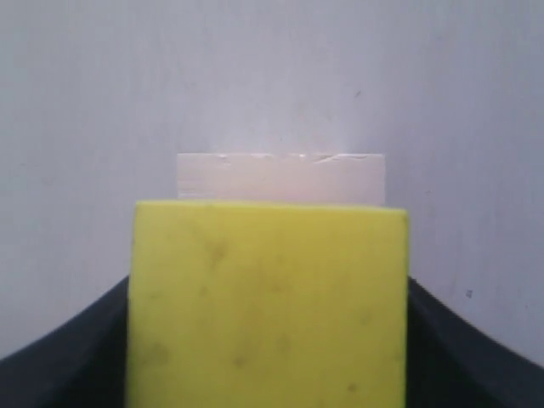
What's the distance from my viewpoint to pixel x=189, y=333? 3.2 inches
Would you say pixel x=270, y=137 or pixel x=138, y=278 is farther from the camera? pixel x=270, y=137
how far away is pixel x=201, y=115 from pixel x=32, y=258 5.0 inches
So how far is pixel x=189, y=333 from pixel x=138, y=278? 0.6 inches
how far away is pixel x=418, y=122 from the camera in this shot 9.2 inches
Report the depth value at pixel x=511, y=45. 9.1 inches
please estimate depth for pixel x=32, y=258 9.6 inches
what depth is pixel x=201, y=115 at 9.3 inches
